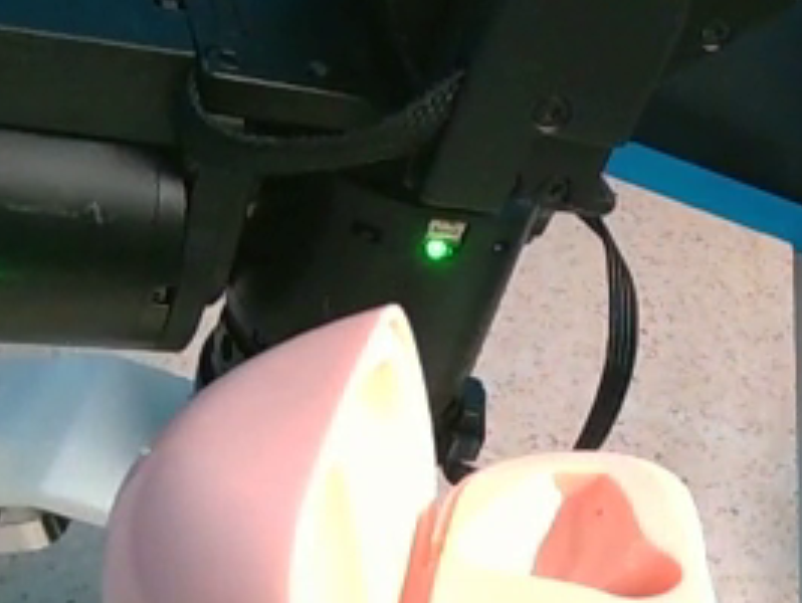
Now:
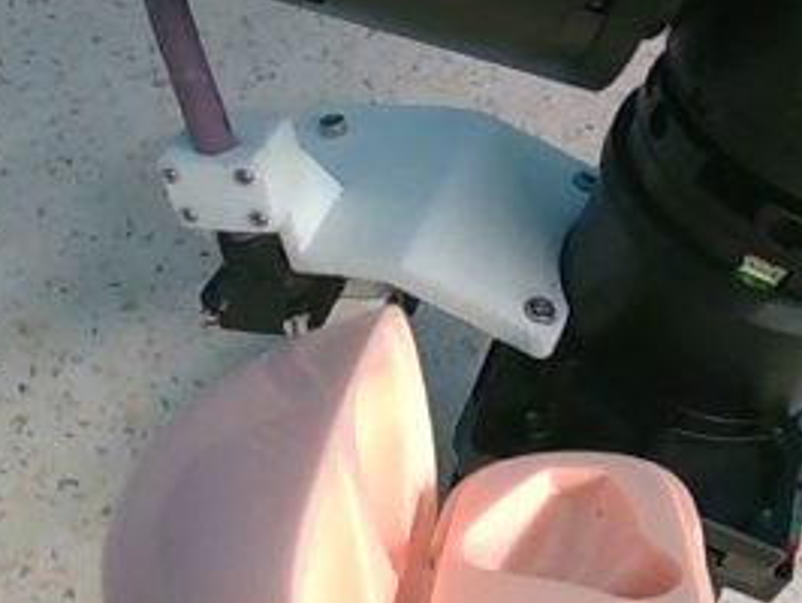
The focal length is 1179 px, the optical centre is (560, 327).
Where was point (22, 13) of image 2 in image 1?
out of view
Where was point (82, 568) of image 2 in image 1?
out of view
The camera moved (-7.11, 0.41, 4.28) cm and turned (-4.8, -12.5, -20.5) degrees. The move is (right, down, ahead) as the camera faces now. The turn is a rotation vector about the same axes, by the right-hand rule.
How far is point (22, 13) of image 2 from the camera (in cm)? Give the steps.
Match in image 1: out of view, so can't triangulate
Depth ≈ 34.1 cm
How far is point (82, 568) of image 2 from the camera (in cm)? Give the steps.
Match in image 1: out of view, so can't triangulate
Depth ≈ 25.6 cm
